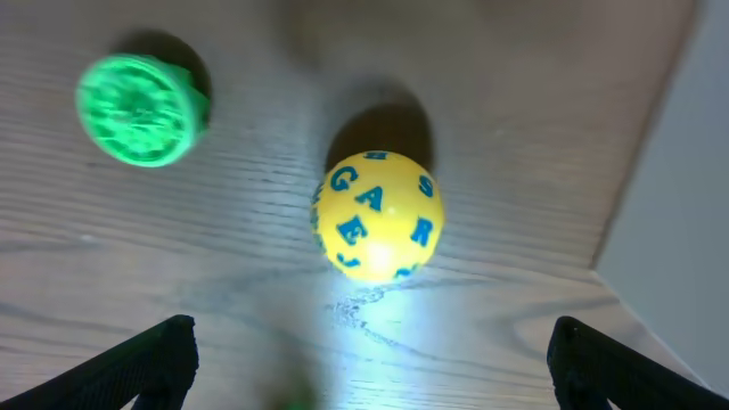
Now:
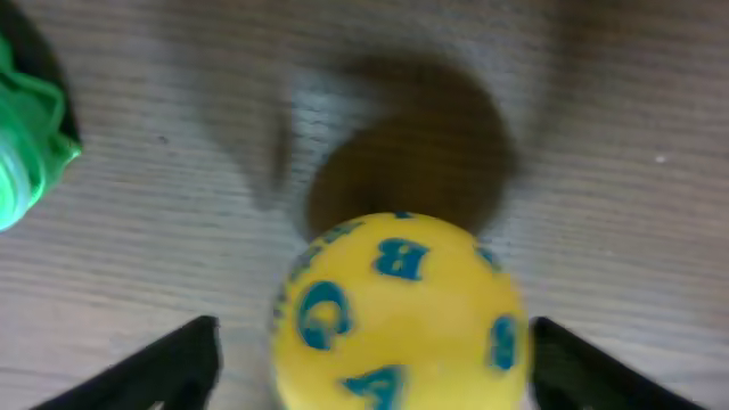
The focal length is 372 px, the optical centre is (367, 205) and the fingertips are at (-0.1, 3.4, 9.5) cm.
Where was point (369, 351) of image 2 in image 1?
[365, 184]
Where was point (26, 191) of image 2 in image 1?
[196, 130]
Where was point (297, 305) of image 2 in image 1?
[331, 179]
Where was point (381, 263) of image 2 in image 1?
[368, 156]
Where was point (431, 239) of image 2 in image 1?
[389, 152]
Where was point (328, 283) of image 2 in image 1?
[344, 167]
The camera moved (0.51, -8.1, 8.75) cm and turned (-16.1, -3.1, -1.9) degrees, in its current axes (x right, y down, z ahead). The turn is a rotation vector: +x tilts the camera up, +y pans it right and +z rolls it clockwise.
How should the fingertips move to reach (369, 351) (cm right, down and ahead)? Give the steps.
In image 1: (365, 184)
Lens distortion: small
With the camera's turn undone = (365, 184) rotated by (16.1, 3.1, 1.9) degrees = (388, 75)
Shift in y = 75 - 351 = -276 px
Pixels from centre = 75 - 205 = -130 px
Depth = (focal length × move down - pixels from centre × move ahead) / shift = (372 × (-8.1) - (-130) × 8.75) / (-276) = (-3013.2 - (-1137.5)) / (-276) = -1875.7 / (-276) = 6.8 cm
Right of the camera = (x - centre x) × depth / focal length = (369 - 367) × 6.8 / 372 = 0.0 cm
Down from the camera = (y - centre y) × depth / focal length = (351 - 205) × 6.8 / 372 = 2.7 cm
Offset = (right, down, depth) - fingertips = (0.0, 2.7, 6.8) - (-0.1, 3.4, 9.5) = (0.1, -0.7, -2.7) cm
Between the fingers? no
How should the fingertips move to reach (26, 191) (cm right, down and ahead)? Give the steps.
In image 1: (196, 130)
Lens distortion: small
With the camera's turn undone = (196, 130) rotated by (16.1, 3.1, 1.9) degrees = (208, 9)
Shift in x = 208 - 26 = 182 px
Pixels from centre = 208 - 367 = -159 px
Depth = (focal length × move right - pixels from centre × move ahead) / shift = (372 × 0.51 - (-159) × 8.75) / 182 = (189.72 - (-1391.25)) / 182 = 1580.97 / 182 = 8.7 cm
Right of the camera = (x - centre x) × depth / focal length = (26 - 367) × 8.7 / 372 = -8.0 cm
Down from the camera = (y - centre y) × depth / focal length = (191 - 205) × 8.7 / 372 = -0.3 cm
Offset = (right, down, depth) - fingertips = (-8.0, -0.3, 8.7) - (-0.1, 3.4, 9.5) = (-7.9, -3.7, -0.8) cm
Between the fingers? no
